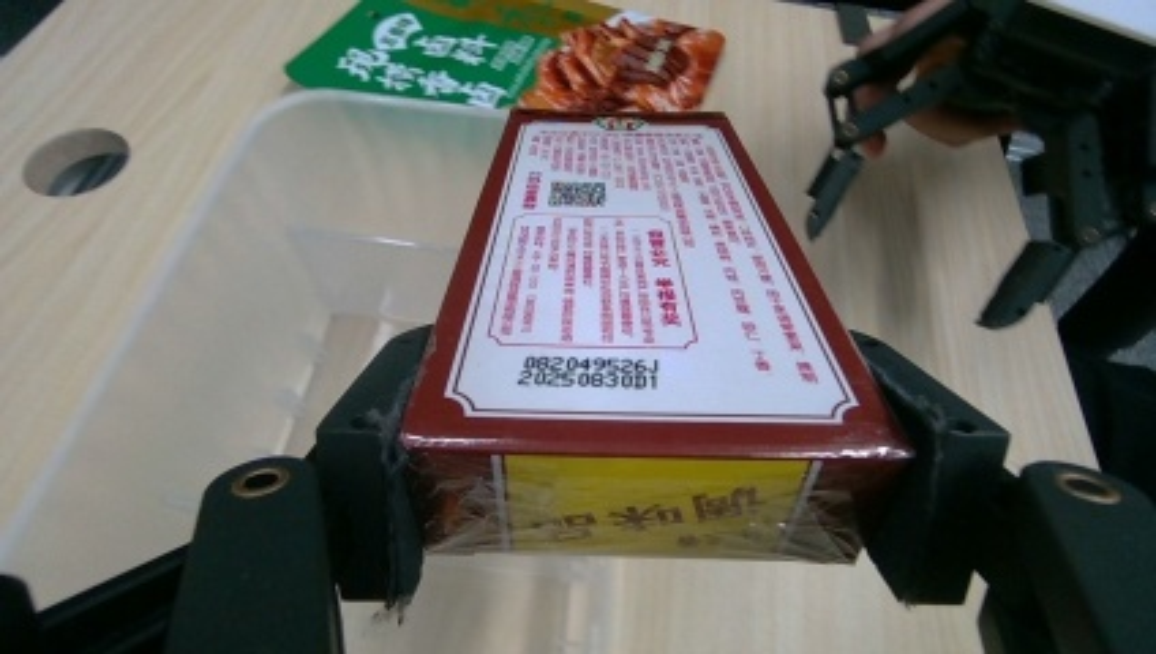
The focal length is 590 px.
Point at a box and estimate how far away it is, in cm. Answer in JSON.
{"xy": [647, 415], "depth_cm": 7.1}
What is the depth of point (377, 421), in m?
0.069
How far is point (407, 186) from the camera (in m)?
0.241
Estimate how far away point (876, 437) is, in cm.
6.9
